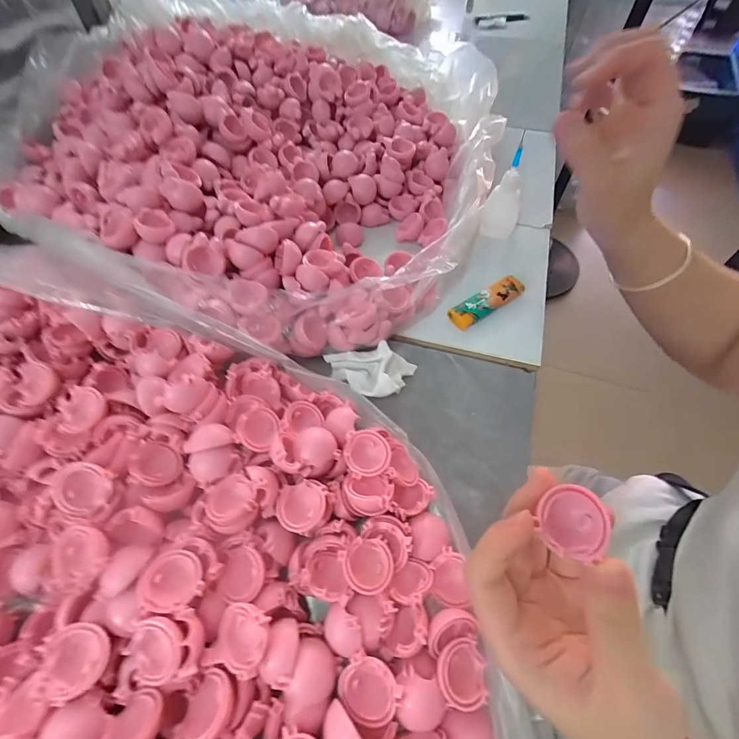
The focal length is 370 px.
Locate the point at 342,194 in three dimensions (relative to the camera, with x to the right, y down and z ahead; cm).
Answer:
(-2.9, -18.6, 39.5)

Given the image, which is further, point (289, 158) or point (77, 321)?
point (289, 158)

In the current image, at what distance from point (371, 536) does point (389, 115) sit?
0.465 m

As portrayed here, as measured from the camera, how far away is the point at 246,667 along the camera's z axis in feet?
0.603

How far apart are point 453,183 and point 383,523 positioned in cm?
37.2

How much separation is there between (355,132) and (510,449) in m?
0.375

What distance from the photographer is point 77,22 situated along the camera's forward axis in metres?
0.460

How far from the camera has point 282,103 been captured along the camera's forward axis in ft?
1.400

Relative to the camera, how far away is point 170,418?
24.6cm

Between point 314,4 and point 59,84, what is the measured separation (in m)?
0.594

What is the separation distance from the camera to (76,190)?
0.338 m

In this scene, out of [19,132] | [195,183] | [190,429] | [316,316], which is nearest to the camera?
[190,429]

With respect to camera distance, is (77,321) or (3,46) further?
(3,46)

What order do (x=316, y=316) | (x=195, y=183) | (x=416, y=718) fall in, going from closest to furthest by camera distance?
1. (x=416, y=718)
2. (x=316, y=316)
3. (x=195, y=183)

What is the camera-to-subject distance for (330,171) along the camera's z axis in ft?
1.287

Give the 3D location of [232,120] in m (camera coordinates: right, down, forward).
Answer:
(-0.143, -0.259, 0.387)

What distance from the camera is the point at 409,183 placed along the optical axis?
1.350 feet

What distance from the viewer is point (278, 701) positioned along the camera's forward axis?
0.185 metres

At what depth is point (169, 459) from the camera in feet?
0.799

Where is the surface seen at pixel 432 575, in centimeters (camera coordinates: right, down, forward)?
(3.7, 12.2, 22.0)

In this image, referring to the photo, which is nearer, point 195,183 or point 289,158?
point 195,183

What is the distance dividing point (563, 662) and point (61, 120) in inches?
24.88

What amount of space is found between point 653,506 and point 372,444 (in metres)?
0.319
